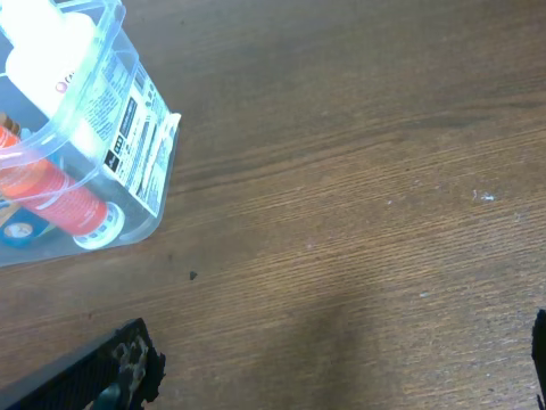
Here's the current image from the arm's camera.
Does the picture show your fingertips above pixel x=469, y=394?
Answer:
Yes.
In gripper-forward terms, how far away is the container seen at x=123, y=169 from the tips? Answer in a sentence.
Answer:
The along-axis distance from the fingertips to the container works out to 5.0 in.
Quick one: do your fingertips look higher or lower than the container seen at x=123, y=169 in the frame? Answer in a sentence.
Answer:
In the frame, the fingertips appear lower than the container seen at x=123, y=169.
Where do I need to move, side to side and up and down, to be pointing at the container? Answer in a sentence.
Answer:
Relative to where the gripper currently aims, the container lies 4.6 in left and 0.1 in up.
